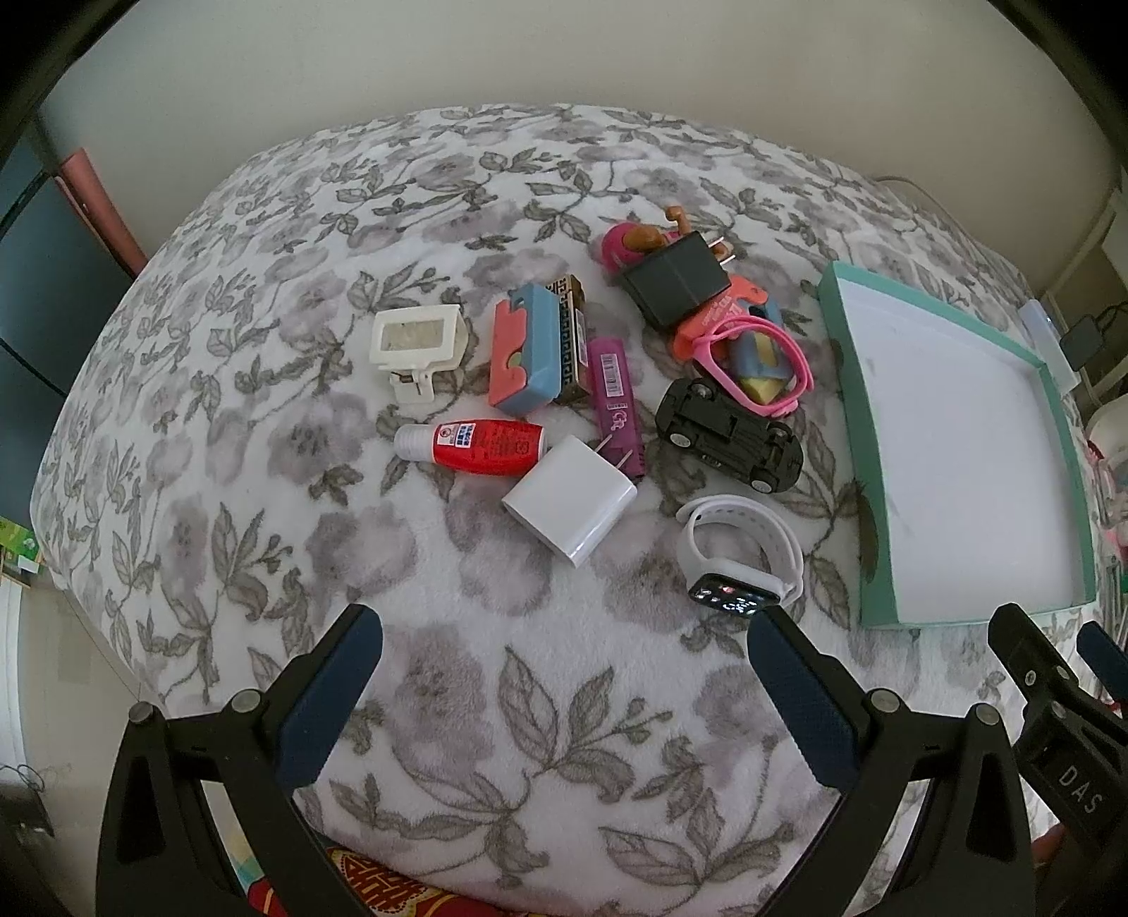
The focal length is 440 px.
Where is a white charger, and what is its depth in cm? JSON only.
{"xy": [573, 494], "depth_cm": 17.7}
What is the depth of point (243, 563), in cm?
19.6
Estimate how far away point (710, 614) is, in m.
0.181
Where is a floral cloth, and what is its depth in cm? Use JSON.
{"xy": [558, 740], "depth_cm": 16.4}
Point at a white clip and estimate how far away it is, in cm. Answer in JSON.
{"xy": [417, 342], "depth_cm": 21.4}
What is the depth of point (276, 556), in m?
0.197
